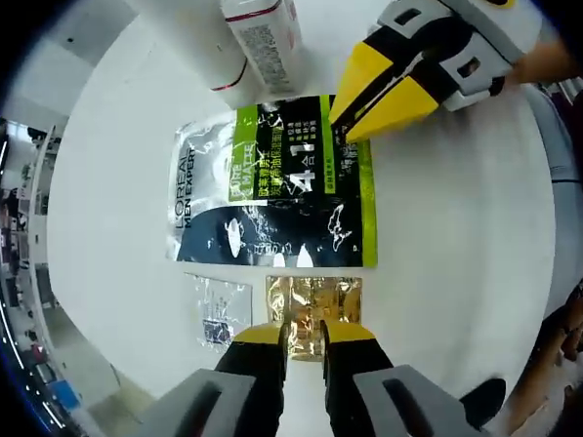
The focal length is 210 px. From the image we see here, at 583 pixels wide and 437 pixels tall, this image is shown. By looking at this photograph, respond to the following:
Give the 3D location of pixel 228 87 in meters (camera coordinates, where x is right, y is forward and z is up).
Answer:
(-0.045, 0.117, 0.091)

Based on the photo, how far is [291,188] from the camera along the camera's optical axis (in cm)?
13.1

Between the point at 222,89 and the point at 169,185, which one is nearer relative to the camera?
the point at 222,89

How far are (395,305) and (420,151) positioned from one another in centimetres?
10.7

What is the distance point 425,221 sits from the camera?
115 mm

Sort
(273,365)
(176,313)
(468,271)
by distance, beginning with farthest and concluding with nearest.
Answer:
(176,313) > (468,271) > (273,365)

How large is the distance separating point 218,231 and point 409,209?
13.1 centimetres

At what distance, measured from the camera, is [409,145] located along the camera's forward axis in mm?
120

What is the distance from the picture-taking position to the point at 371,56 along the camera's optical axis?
67 mm

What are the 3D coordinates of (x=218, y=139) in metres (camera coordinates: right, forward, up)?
(-0.058, 0.147, 0.063)

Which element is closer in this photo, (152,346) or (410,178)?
(410,178)

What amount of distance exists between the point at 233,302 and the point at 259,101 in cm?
15.3

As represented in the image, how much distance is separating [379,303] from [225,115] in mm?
182

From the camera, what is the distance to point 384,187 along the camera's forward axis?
0.400 feet

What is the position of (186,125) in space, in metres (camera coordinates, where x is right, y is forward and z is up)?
(-0.097, 0.158, 0.086)

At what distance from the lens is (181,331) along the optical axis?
5.62 inches

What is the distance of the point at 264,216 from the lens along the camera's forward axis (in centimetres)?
13.4

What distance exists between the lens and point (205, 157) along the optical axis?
0.148 meters

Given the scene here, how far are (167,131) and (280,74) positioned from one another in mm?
126

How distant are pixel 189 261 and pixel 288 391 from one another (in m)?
0.130

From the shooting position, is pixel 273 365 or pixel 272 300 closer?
pixel 273 365

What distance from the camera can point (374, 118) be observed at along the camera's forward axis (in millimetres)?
79

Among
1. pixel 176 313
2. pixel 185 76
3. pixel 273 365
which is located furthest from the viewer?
pixel 185 76
